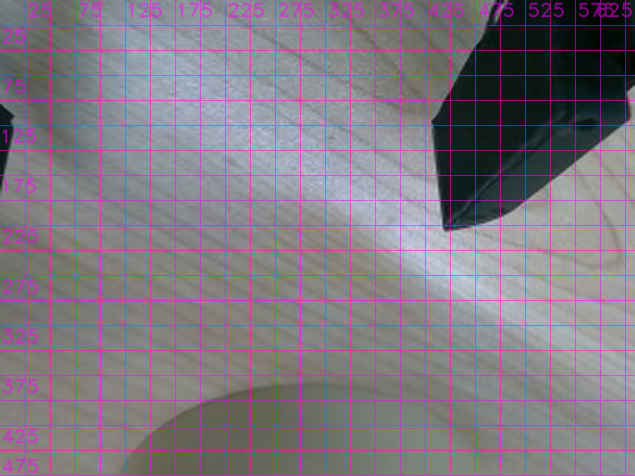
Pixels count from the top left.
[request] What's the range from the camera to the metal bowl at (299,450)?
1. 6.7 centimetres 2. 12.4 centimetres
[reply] 2.
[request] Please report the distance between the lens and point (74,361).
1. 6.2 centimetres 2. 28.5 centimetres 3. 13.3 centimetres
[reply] 3.
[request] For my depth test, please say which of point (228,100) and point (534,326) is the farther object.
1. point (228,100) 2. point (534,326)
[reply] 2.
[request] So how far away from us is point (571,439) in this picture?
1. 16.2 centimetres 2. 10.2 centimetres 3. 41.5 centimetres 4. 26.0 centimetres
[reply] 1.
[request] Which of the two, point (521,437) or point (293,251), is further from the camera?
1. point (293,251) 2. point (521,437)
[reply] 2.
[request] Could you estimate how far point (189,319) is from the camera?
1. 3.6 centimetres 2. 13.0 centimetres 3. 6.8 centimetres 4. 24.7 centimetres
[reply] 2.
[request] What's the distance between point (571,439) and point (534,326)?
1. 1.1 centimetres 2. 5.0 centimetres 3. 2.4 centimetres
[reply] 2.
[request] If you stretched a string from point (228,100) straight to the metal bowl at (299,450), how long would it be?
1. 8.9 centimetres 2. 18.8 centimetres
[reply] 1.
